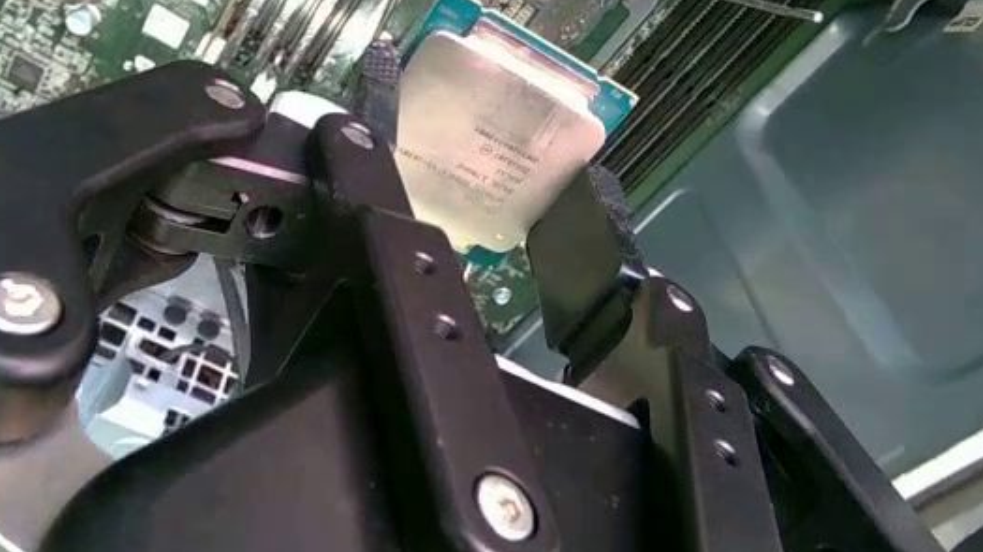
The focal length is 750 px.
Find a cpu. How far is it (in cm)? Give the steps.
Pixel: (500, 120)
Edge pixels: (400, 80), (564, 184)
Apparent size = sqrt((564 - 400)**2 + (184 - 80)**2) = 194 px
True size ~ 4.0 cm
Depth = focal length * true size / apparent size = 750 * 4.0 / 194 = 15.5 cm
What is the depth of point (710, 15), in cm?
24.6
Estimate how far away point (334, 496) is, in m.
0.063
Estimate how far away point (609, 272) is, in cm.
12.9
